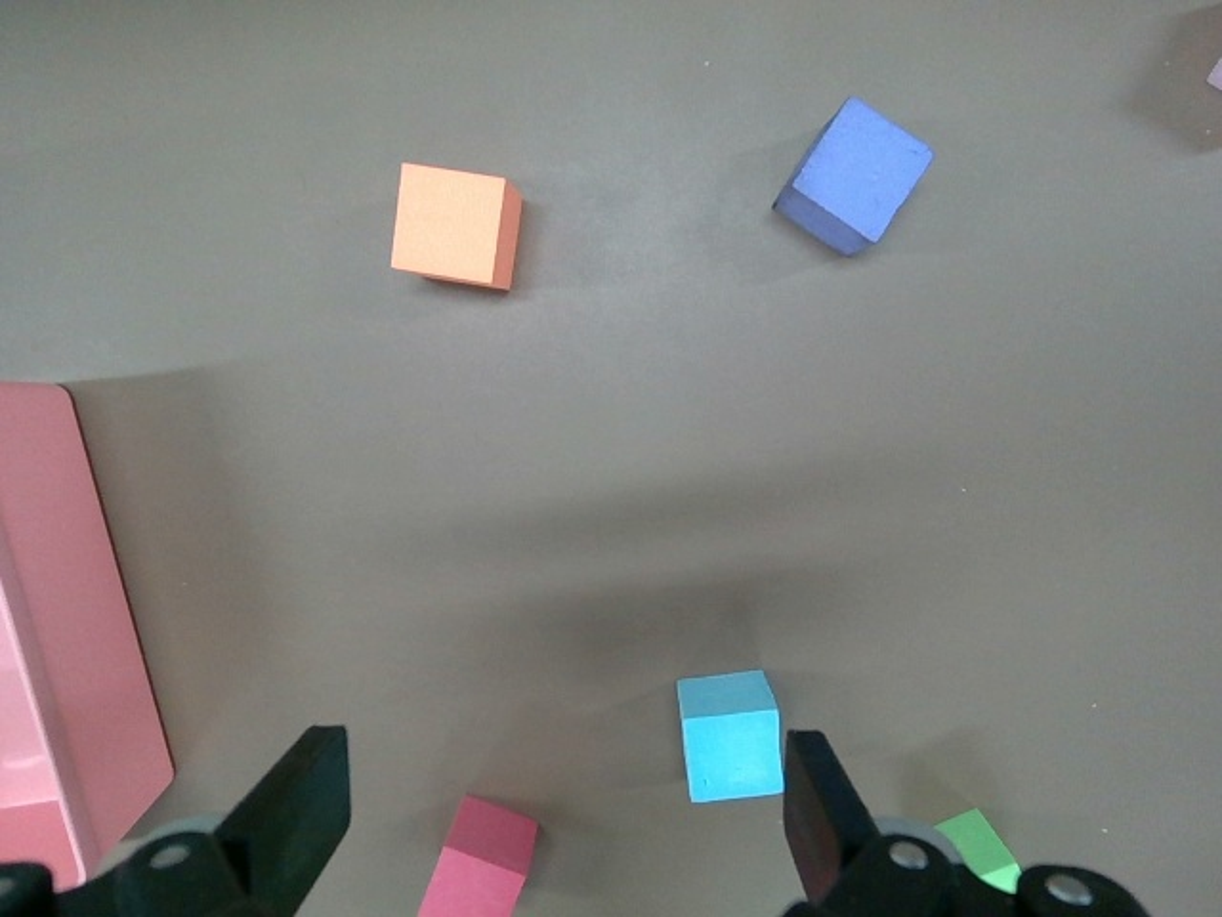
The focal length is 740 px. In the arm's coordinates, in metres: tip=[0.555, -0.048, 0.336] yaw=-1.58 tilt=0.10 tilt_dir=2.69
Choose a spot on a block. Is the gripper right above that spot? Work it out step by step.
Block: pixel (863, 167)
Spot straight below the gripper: (623, 467)
Gap right in the image ≈ 0.139 m
Gap up in the image ≈ 0.180 m
Image right, in the arm's axes = (cos(yaw), sin(yaw)) = (cos(-1.58), sin(-1.58)) = (-0.009, -1.000)
Image up, in the arm's axes = (-sin(yaw), cos(yaw)) = (1.000, -0.009)
Move = gap right * image right + gap up * image up = 0.139 * (-0.009, -1.000) + 0.180 * (1.000, -0.009) = (0.179, -0.141) m
Target = tip + move = (0.555, -0.048) + (0.179, -0.141) = (0.734, -0.189) m
Distance to move = sqrt(0.179^2 + (-0.141)^2) = 0.228 m
Lined up (within 0.02 m)? 0.228 >= 0.02, so no
